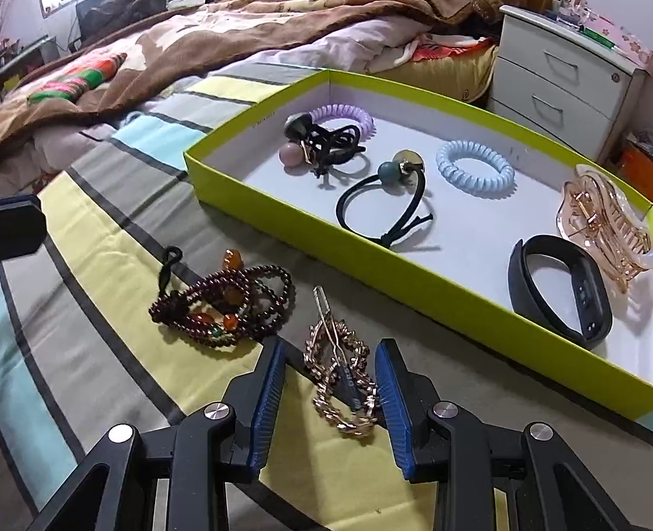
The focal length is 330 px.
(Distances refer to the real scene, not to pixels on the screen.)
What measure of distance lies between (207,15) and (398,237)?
147.1cm

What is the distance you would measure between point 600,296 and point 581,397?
0.161 ft

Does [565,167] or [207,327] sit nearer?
[207,327]

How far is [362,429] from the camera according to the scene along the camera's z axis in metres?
0.11

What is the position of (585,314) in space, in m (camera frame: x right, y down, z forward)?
(0.128, 0.024, 0.122)

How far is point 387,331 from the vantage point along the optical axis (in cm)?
13.4

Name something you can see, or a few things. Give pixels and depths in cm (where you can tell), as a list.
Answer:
- gold chain hair clip (340, 373)
- lime-green tray (244, 197): 14.9 cm
- dark beaded bracelet (224, 309)
- blue coil tie (476, 169)
- purple coil tie (346, 115)
- black wristband (562, 287): 14.0 cm

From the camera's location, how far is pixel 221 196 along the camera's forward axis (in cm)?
16.3

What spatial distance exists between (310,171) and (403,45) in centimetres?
72.9

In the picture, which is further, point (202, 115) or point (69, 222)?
point (202, 115)

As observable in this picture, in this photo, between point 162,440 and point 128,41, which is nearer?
point 162,440

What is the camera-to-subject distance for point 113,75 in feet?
1.92

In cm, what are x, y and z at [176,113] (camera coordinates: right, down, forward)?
(-14.6, -14.8, 26.9)

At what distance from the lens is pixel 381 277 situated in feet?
0.43

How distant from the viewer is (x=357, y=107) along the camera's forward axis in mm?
240

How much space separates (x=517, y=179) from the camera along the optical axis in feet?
0.63

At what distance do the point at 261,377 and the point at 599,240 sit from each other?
0.588 ft

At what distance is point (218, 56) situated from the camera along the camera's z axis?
514mm
